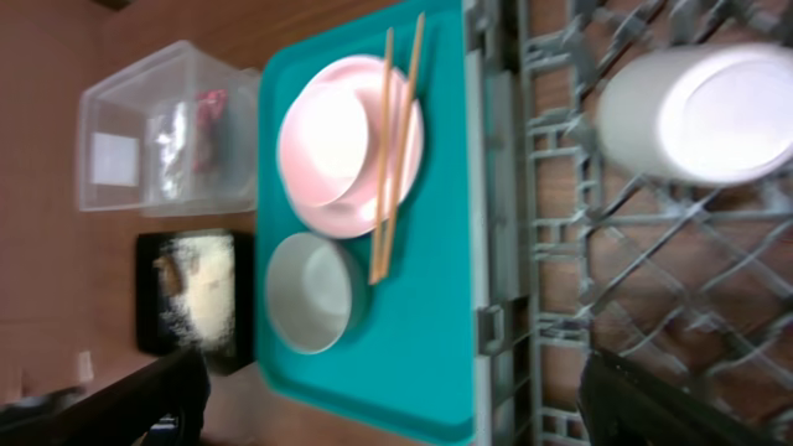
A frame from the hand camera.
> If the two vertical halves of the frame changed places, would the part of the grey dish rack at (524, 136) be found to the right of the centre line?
no
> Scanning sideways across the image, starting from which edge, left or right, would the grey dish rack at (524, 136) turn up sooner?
right
